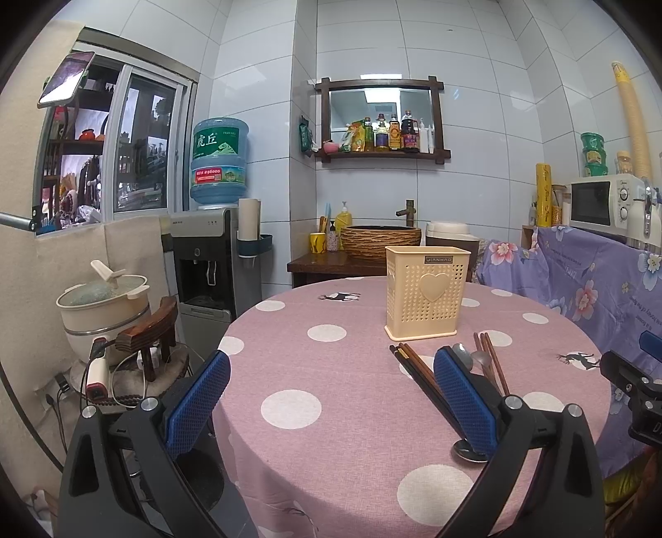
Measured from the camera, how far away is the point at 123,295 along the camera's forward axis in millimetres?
424

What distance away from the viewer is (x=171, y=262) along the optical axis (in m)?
0.982

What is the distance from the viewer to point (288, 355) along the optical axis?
0.381 m

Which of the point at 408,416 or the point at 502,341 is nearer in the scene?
the point at 408,416

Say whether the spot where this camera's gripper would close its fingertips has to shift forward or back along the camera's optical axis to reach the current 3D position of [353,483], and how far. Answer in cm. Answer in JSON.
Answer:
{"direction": "forward", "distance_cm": 3.5}

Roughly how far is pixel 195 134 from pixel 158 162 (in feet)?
0.809

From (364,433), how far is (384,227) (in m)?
1.199

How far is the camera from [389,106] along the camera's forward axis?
123.6cm

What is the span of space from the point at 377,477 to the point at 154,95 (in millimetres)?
1504

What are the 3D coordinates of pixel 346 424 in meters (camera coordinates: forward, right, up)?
(0.240, 0.015, -0.158)

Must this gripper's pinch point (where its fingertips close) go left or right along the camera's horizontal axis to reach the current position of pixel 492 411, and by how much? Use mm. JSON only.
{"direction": "right", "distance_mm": 52}

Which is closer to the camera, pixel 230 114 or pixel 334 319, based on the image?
pixel 334 319

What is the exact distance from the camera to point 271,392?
29.3 cm

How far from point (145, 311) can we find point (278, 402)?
47.2cm

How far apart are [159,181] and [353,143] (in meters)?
1.028

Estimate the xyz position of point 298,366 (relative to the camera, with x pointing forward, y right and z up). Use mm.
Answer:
(354, -49, -130)

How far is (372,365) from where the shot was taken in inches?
13.87

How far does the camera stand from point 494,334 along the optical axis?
16.18 inches

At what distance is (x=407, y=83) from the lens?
3.664 ft

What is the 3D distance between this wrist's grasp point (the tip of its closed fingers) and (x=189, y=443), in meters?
0.086

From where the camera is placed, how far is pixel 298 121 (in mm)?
1086

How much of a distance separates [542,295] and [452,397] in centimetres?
114.6

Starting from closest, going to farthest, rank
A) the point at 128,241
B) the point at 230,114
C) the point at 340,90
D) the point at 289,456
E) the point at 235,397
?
the point at 289,456, the point at 235,397, the point at 128,241, the point at 230,114, the point at 340,90

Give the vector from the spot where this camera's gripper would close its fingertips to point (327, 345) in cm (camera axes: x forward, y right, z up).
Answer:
(28.2, -0.6, -7.8)

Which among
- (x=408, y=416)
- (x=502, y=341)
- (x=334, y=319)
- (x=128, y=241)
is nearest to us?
(x=408, y=416)

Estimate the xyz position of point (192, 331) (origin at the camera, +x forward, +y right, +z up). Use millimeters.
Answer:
(1046, -653, -253)

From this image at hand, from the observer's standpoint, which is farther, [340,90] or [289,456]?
[340,90]
